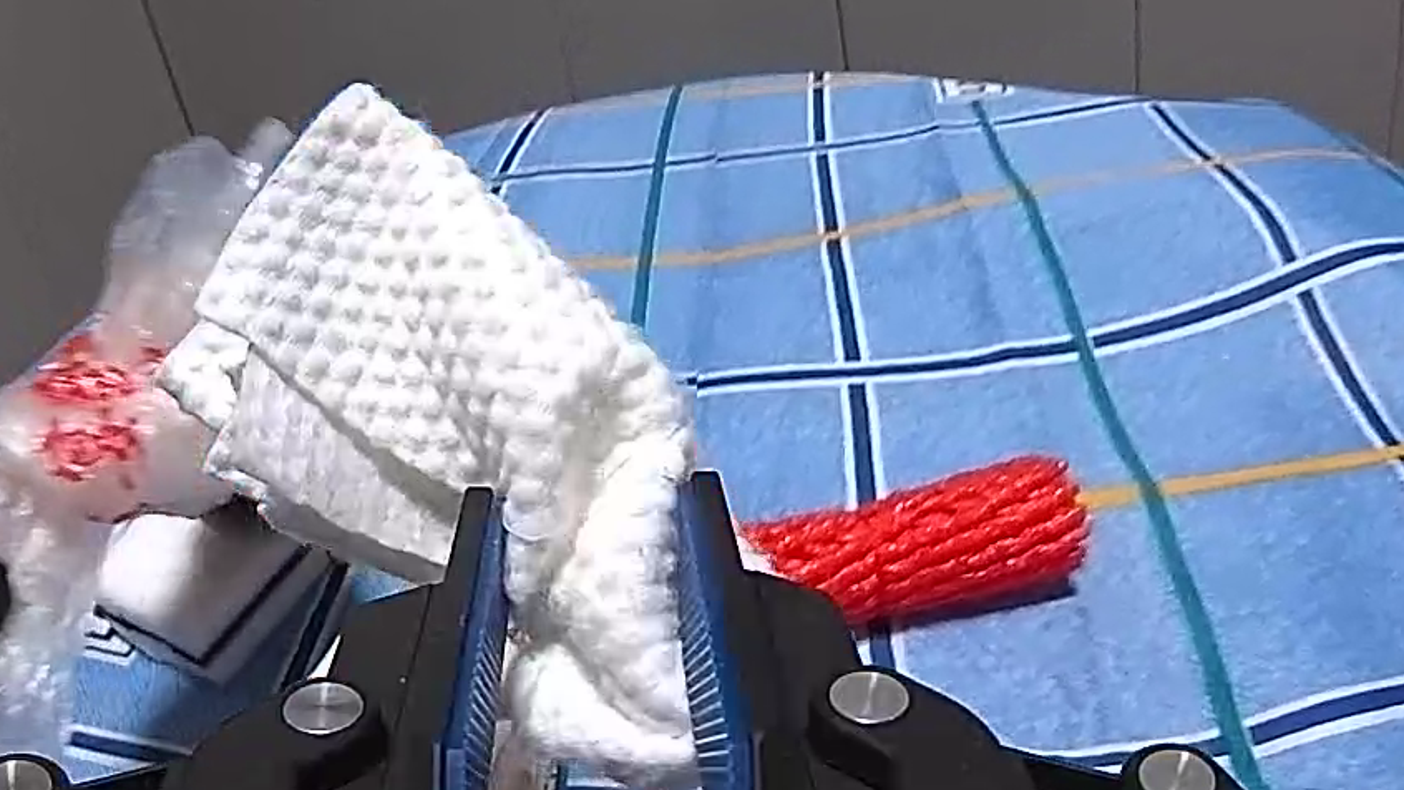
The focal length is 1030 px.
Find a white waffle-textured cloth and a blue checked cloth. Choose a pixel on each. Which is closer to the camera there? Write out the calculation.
White waffle-textured cloth: at (392, 346), depth ≈ 12.9 cm
Blue checked cloth: at (1388, 533), depth ≈ 19.2 cm
Comparison: 12.9 < 19.2
Closer: white waffle-textured cloth
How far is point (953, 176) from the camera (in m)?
0.401
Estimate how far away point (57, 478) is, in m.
0.178
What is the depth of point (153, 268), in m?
0.201
